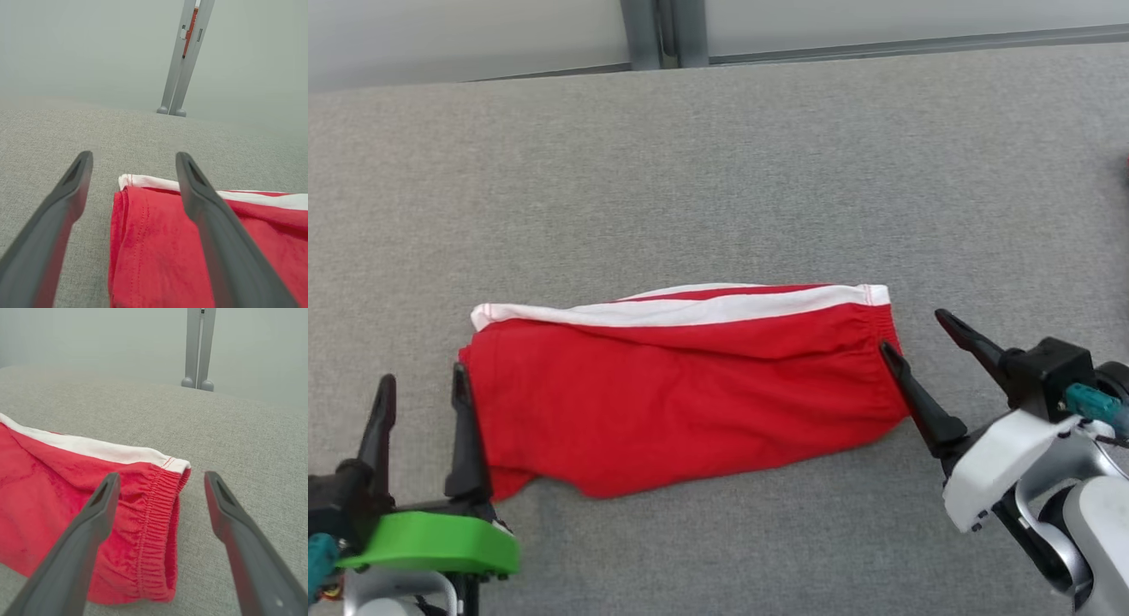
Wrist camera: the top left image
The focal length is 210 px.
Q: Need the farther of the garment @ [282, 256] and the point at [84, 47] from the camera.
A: point at [84, 47]
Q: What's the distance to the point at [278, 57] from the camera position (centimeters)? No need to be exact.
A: 68
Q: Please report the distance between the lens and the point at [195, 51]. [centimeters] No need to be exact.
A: 65
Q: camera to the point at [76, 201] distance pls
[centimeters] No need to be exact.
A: 8
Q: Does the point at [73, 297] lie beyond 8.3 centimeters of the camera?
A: yes
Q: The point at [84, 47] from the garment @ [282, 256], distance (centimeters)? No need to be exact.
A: 67
